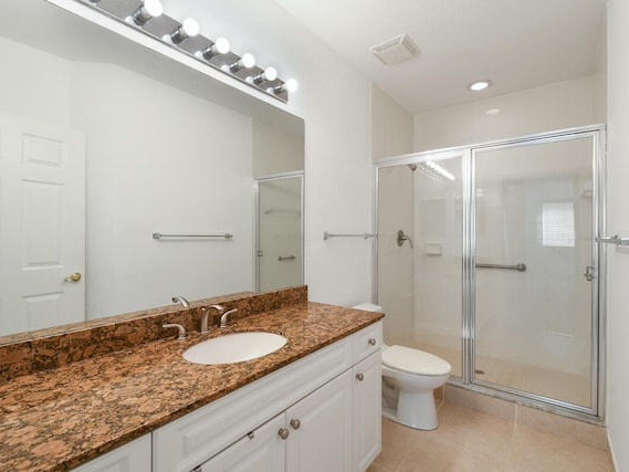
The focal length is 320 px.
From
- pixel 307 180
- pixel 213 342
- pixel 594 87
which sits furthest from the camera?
pixel 594 87

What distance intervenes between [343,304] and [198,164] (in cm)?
143

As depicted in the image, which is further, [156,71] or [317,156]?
[317,156]

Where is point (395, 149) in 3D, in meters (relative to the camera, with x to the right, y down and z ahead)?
(0.77, -0.82, 3.03)

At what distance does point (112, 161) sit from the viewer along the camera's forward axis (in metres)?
1.13

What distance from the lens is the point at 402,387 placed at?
2.05m

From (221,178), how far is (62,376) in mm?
945

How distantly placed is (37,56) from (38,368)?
3.03 feet

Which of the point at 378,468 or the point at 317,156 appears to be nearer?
the point at 378,468

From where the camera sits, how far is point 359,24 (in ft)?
6.42

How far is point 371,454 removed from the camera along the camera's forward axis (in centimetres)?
157

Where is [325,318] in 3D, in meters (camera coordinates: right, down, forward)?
(0.05, 0.40, 1.55)

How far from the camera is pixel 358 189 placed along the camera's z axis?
255cm

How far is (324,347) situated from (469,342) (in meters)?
1.65

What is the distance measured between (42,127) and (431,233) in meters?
2.55

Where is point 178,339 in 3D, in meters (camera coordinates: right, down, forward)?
(-0.52, 0.40, 1.23)

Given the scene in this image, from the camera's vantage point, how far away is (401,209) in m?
2.82

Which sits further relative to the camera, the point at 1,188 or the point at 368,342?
the point at 368,342

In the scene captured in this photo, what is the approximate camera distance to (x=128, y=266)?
119 cm

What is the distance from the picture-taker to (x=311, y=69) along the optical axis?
2.06m

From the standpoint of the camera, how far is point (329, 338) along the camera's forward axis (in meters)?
1.26

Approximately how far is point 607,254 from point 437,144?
184 cm

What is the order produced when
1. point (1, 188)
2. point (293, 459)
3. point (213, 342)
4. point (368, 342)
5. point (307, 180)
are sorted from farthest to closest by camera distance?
point (307, 180), point (368, 342), point (213, 342), point (293, 459), point (1, 188)
